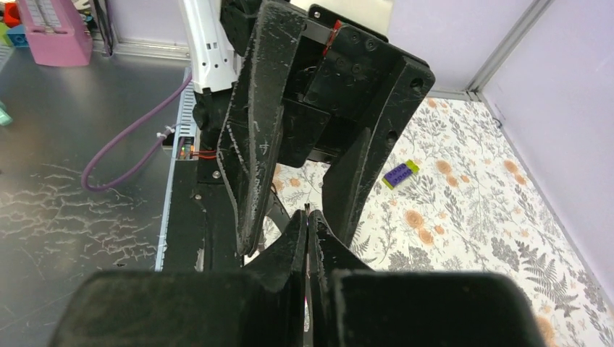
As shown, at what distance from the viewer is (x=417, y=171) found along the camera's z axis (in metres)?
0.71

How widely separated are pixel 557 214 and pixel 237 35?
821mm

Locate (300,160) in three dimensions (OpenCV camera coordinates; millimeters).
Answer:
(-6, -12, 219)

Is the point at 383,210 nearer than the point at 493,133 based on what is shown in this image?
Yes

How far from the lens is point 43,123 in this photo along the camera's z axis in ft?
1.86

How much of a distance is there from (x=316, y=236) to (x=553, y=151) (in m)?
0.89

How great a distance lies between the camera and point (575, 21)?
28.02 inches

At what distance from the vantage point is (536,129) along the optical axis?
805 mm

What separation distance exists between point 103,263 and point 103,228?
5.9cm

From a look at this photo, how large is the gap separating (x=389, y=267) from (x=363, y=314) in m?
0.57

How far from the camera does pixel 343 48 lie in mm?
168

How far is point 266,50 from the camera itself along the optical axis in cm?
15.0

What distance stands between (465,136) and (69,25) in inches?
36.65

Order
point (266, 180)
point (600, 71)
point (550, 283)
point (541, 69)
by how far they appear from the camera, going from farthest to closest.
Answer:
1. point (541, 69)
2. point (600, 71)
3. point (550, 283)
4. point (266, 180)

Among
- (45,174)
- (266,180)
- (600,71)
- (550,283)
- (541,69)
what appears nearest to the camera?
(266,180)

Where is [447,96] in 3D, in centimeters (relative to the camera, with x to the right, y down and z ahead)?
(41.4, -24.3, 93.6)

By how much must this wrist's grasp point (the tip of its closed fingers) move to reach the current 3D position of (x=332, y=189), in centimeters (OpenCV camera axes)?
(1.5, -1.0, 4.7)

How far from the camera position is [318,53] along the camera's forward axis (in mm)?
173

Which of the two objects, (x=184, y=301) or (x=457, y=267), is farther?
(x=457, y=267)

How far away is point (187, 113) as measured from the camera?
2.145 ft

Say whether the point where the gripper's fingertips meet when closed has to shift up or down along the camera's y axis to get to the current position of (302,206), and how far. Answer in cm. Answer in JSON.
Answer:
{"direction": "down", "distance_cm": 3.7}

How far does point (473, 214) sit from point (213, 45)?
0.61 meters

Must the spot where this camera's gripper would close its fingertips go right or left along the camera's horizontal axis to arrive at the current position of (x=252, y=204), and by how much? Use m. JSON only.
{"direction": "left", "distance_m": 0.027}

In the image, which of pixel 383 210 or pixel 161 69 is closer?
pixel 383 210

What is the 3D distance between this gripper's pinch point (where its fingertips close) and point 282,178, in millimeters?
472

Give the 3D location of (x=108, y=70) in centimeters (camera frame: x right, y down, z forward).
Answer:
(-44.1, -23.4, 67.8)

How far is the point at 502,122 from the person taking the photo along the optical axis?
90.2cm
